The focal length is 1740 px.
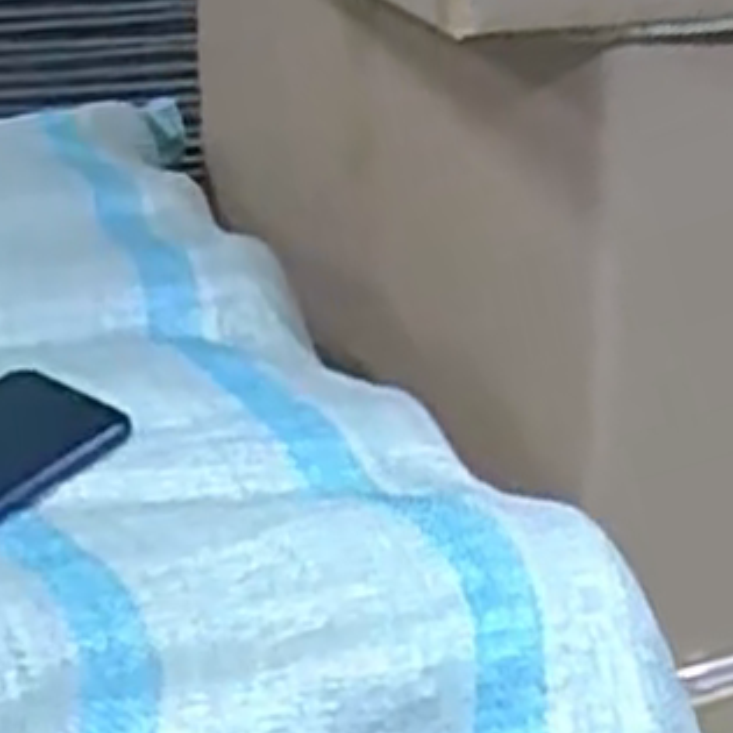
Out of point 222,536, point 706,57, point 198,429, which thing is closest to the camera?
point 222,536

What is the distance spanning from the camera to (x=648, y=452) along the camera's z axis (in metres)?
1.15

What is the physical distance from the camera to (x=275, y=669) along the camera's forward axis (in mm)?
652

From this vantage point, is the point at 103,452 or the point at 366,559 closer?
the point at 366,559

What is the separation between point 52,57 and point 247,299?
1523 mm

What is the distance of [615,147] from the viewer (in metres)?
0.97

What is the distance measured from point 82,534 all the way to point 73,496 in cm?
4.3

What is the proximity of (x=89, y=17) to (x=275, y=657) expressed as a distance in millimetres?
1872

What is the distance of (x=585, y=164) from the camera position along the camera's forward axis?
983 millimetres

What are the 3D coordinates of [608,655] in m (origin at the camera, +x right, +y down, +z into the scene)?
(0.090, 0.108, 0.683)

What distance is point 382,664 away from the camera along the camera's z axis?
2.167 feet

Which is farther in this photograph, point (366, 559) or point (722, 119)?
point (722, 119)

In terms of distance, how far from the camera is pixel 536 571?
70.6 cm

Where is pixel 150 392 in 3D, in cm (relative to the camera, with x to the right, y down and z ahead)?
(-10.7, 1.3, 86.5)

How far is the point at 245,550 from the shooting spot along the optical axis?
725 mm

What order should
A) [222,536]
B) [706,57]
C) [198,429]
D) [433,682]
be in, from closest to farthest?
1. [433,682]
2. [222,536]
3. [198,429]
4. [706,57]

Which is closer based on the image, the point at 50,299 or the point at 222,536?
the point at 222,536

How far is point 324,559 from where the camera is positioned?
0.72 m

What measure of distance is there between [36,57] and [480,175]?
4.824 feet

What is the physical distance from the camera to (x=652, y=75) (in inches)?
36.65

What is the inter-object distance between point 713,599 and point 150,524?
0.56m

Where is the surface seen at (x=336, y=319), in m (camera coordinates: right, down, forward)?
(-0.021, -0.032, 1.200)

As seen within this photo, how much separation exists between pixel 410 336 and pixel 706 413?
194 millimetres
